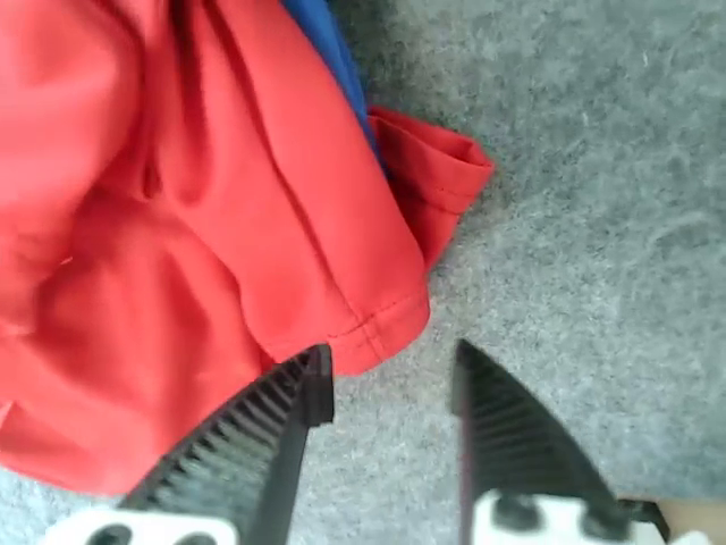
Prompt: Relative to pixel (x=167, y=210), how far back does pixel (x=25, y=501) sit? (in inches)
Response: 4.4 inches

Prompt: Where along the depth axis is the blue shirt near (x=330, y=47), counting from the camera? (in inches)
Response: 5.7 inches

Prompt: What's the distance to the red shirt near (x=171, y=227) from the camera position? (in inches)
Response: 6.0 inches

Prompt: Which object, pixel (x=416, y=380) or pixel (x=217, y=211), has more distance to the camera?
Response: pixel (x=416, y=380)

